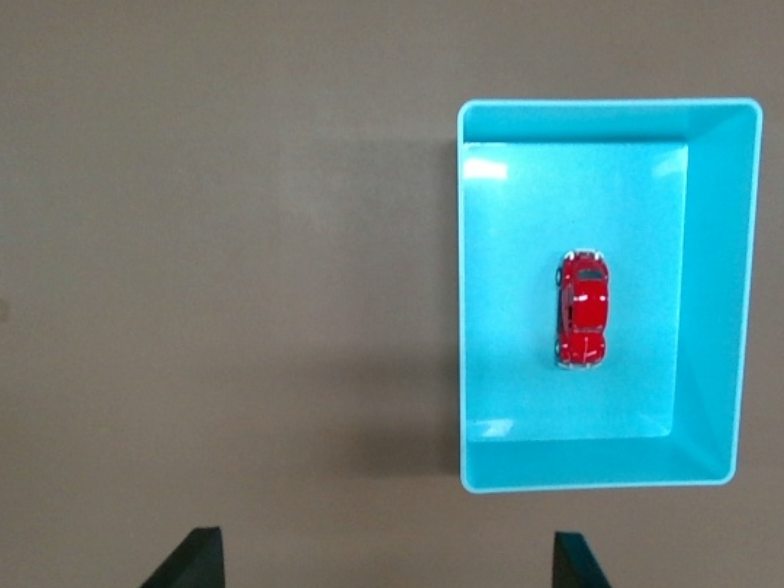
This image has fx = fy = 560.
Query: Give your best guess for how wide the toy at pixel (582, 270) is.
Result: 4.4 centimeters
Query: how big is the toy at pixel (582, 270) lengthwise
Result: 11.1 centimeters
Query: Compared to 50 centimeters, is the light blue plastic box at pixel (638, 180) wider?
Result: no
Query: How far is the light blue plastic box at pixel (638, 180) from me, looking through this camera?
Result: 54.5 centimeters
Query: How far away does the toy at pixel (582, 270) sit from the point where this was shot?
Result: 52.4 centimeters
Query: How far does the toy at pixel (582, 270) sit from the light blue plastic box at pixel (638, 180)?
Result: 11.1 centimeters
